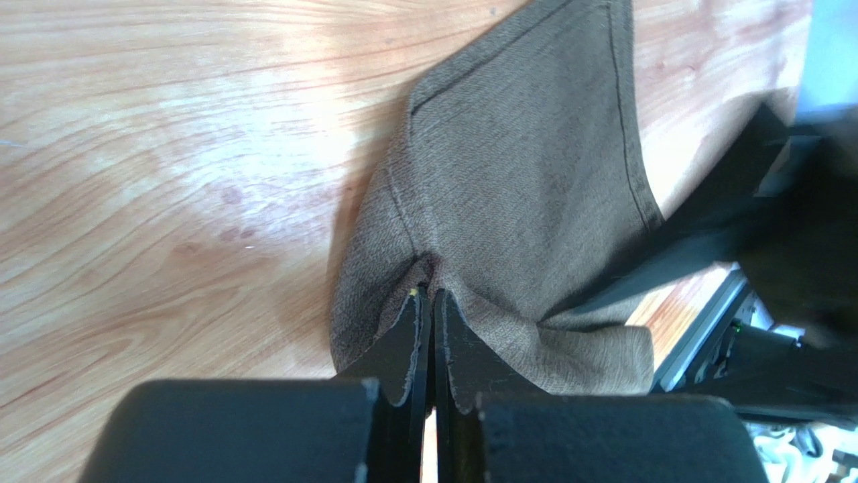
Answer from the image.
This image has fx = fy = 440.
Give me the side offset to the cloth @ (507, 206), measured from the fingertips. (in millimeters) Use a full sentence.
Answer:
Laterally, the cloth @ (507, 206) lies away from the gripper tips by 34mm to the right.
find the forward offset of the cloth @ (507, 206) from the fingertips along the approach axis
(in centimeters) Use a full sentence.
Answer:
Projected onto the approach axis, the distance from the fingertips to the cloth @ (507, 206) comes to 6cm.
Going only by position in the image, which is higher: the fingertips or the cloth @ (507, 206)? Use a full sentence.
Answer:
The cloth @ (507, 206) is higher in the image.
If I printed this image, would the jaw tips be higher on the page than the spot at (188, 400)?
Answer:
Yes.
